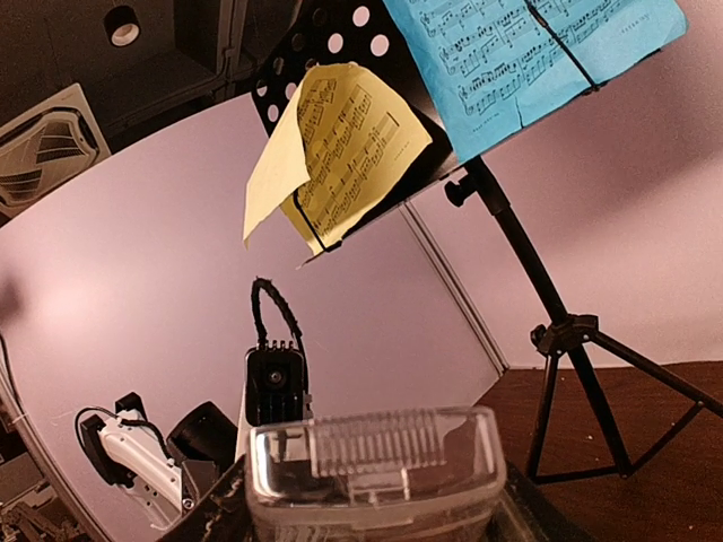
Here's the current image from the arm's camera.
Query: Check: the point at (389, 139) nearer than 7 inches to camera? Reply YES or NO.
Result: NO
Query: I need to know: is the point at (81, 265) over 10 inches from the camera? Reply YES or NO.
Result: YES
Query: So how far away from us is the point at (475, 242) in this picture in inches? Leave out the unit.
Result: 31.9
